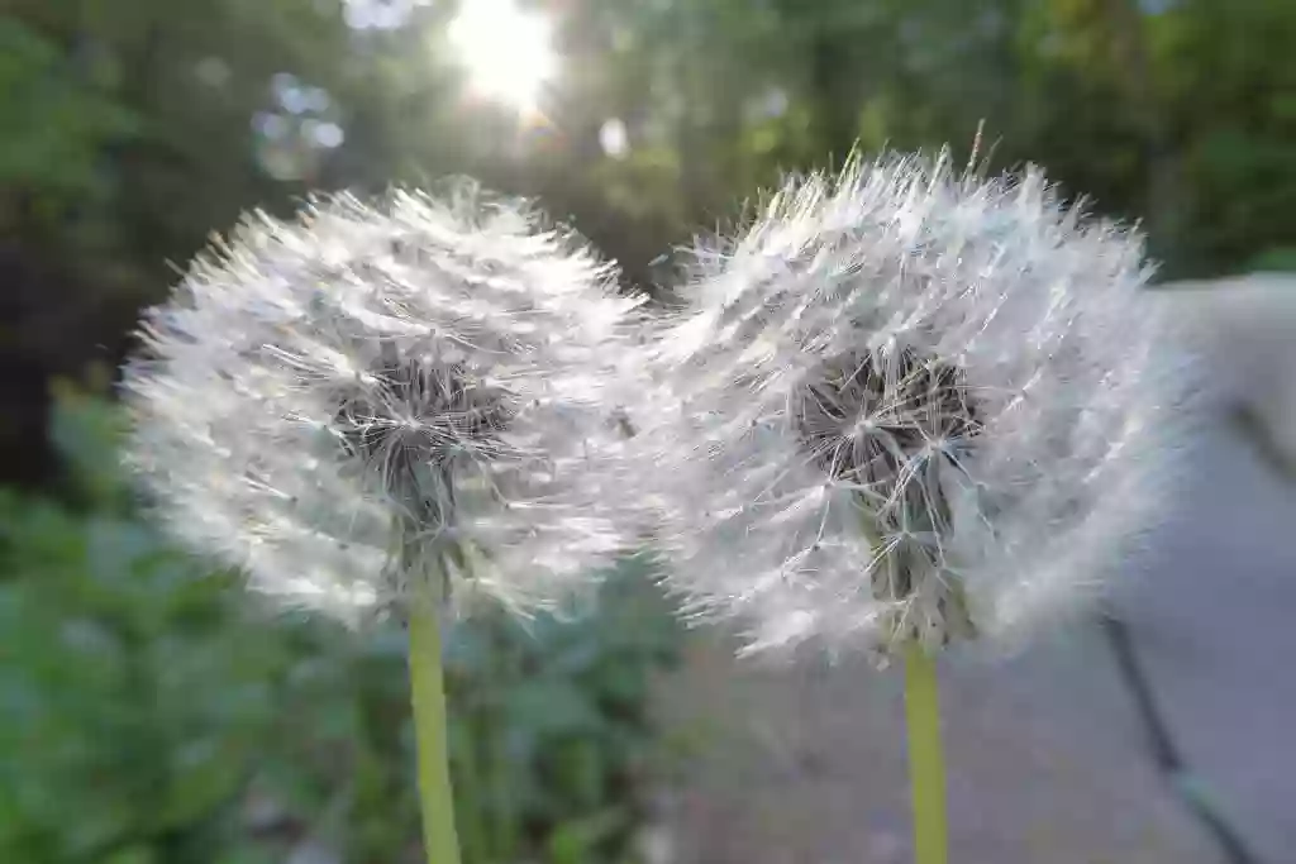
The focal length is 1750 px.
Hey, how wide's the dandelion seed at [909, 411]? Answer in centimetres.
4.2 centimetres wide.
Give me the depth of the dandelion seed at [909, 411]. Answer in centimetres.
The camera is 13.5 centimetres from the dandelion seed at [909, 411].
